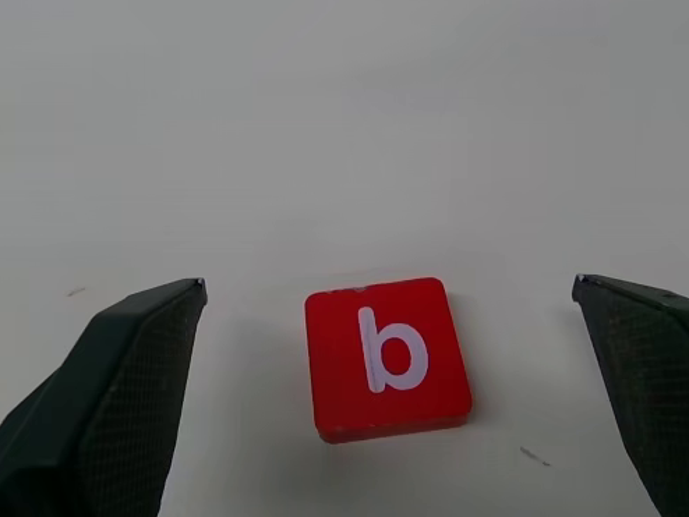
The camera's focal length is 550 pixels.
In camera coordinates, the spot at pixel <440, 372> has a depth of 11.0 cm.
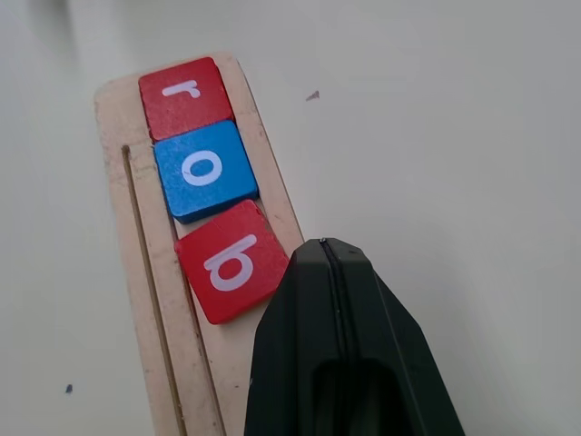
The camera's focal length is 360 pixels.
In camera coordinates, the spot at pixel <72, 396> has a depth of 11.9 cm.
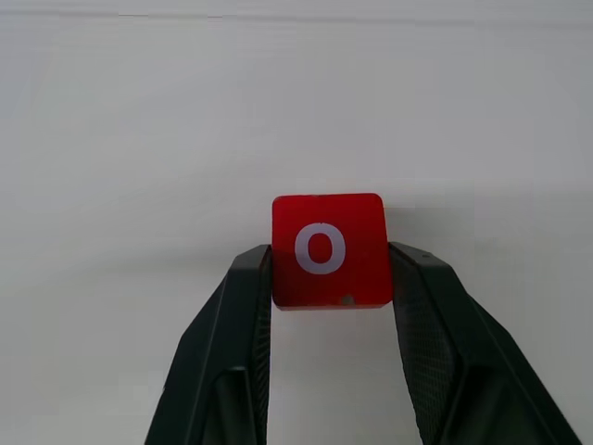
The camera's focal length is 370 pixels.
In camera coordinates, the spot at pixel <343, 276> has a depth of 9.4 cm.
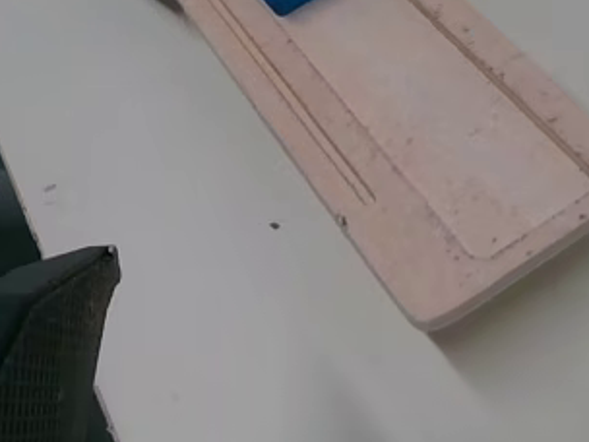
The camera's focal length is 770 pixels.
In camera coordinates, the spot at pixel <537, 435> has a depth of 16.5 cm.
